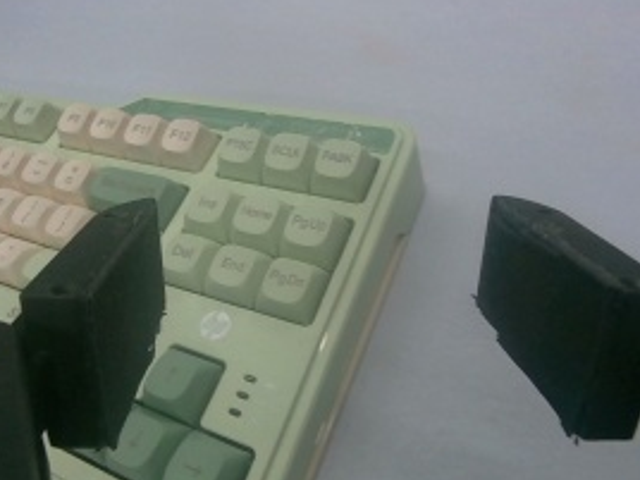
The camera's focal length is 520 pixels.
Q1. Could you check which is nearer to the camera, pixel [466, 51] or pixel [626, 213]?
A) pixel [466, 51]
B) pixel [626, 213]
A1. B) pixel [626, 213]

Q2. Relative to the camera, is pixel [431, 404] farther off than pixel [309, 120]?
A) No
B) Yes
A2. A) No

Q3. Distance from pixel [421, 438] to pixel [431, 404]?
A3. 1.1 centimetres

